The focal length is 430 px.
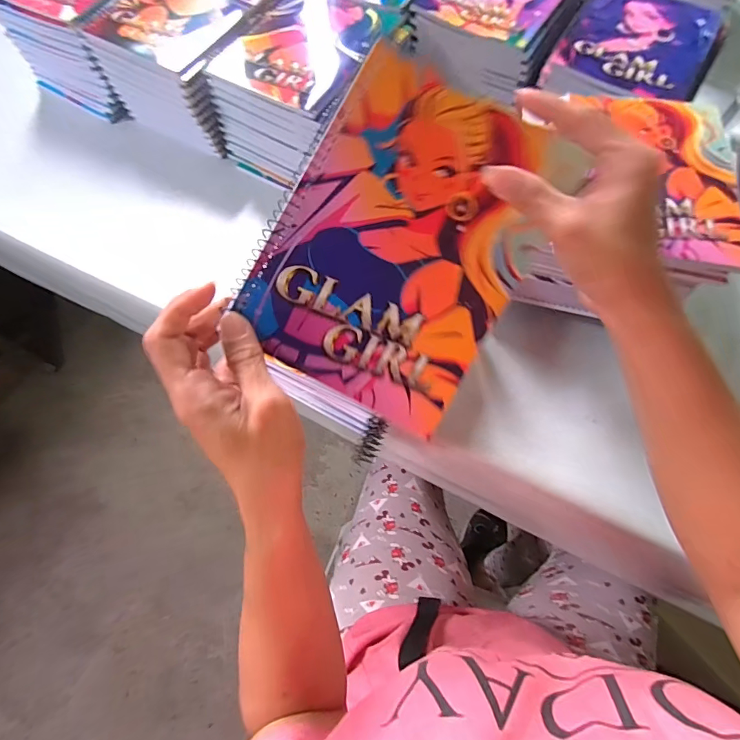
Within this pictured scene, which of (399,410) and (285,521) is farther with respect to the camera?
(399,410)

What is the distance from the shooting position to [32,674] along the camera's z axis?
3.241ft

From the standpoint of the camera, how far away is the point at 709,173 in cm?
40.1

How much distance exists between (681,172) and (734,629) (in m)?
0.361

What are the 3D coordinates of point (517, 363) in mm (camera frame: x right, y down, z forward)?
(155, -7, 459)

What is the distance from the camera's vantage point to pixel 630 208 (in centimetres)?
23.3

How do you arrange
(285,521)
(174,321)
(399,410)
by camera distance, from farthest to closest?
(399,410)
(285,521)
(174,321)

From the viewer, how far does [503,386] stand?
451mm

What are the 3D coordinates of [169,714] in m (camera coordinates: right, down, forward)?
(-0.456, 0.781, 0.964)

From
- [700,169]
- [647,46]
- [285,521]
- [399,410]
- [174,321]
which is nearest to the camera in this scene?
[174,321]

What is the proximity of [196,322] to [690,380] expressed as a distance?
11.06 inches

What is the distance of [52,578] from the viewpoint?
107.6 centimetres

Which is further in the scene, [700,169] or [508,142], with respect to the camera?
[700,169]

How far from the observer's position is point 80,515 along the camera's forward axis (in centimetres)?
118.7

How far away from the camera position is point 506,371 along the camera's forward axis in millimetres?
458

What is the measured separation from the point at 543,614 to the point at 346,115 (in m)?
0.565

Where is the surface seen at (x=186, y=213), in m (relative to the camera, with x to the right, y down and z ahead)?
(-0.231, -0.197, 0.530)

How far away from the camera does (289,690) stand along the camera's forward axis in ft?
0.904

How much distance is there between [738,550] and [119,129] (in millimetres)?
776

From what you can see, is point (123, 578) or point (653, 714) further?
point (123, 578)

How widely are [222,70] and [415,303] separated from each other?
0.404m

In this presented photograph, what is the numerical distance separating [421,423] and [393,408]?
0.069ft

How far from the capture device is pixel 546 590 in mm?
548
